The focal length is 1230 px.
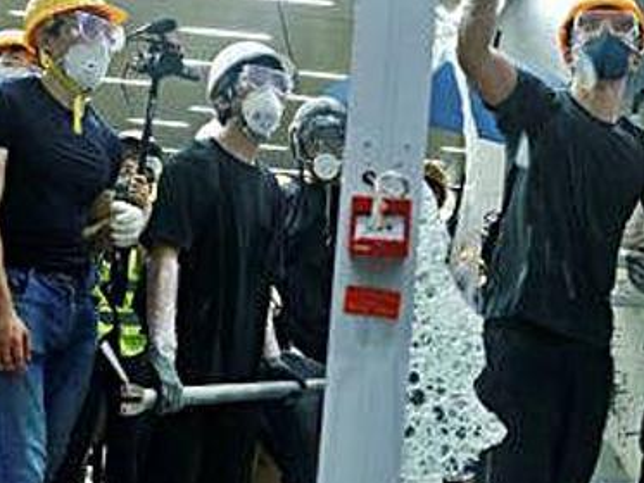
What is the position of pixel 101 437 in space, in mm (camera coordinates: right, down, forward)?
(-861, 773, 4967)

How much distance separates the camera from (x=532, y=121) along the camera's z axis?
7.66 feet

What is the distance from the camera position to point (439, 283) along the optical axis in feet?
7.21

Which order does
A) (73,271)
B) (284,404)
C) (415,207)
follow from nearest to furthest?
(415,207)
(73,271)
(284,404)

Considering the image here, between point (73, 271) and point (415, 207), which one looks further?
point (73, 271)

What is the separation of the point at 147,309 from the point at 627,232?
1.30 m

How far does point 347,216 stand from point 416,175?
136mm

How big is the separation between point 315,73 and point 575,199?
21.1ft

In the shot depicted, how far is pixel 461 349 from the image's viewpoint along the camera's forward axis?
2.21 meters

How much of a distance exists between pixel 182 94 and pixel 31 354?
8.84 meters

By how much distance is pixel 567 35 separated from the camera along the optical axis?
2.47 m

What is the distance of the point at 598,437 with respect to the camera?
2.42 m

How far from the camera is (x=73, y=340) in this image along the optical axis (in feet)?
9.85

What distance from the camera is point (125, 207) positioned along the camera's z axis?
3.53 meters

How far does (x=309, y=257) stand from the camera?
388 cm

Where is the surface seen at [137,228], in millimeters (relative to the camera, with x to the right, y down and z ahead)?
(-495, -34, 3436)

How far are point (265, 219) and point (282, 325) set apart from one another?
31.9 inches

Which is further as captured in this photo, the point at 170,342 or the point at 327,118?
the point at 327,118

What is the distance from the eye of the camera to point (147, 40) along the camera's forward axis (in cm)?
381

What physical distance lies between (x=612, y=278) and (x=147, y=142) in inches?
84.5

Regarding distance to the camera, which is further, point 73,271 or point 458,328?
point 73,271

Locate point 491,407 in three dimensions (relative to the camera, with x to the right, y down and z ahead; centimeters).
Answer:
(31, 31, 227)

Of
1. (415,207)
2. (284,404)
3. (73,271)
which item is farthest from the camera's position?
(284,404)
